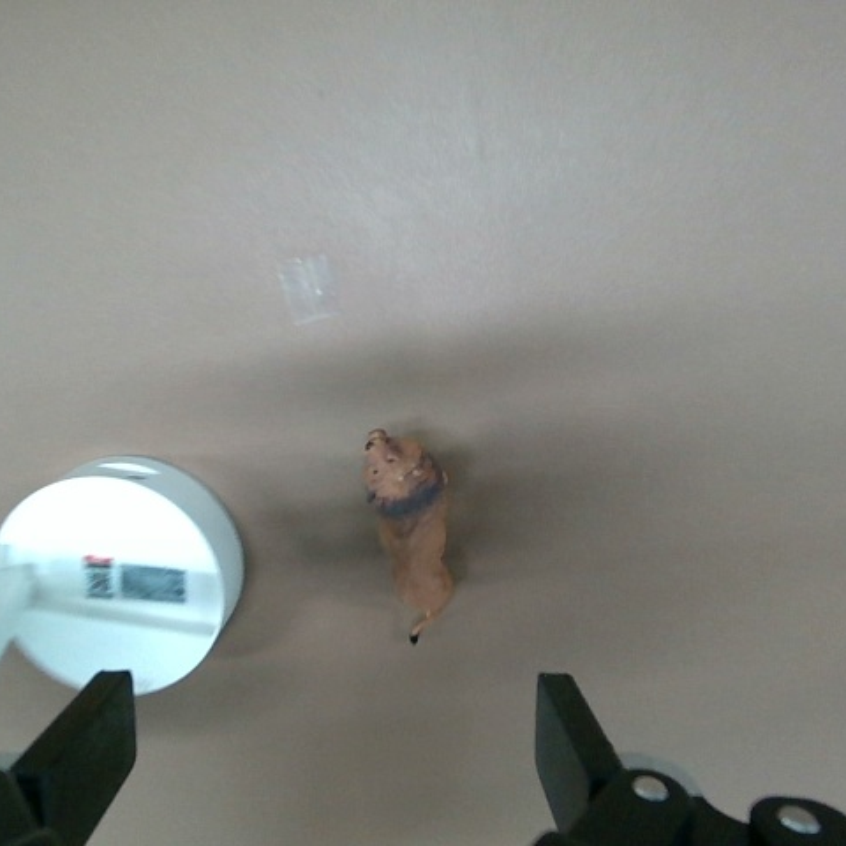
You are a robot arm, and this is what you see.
the small brown plush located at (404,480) side relative to gripper (left/right): right
the small brown plush offset from the gripper tips along pointing direction (centimetres): 11.1
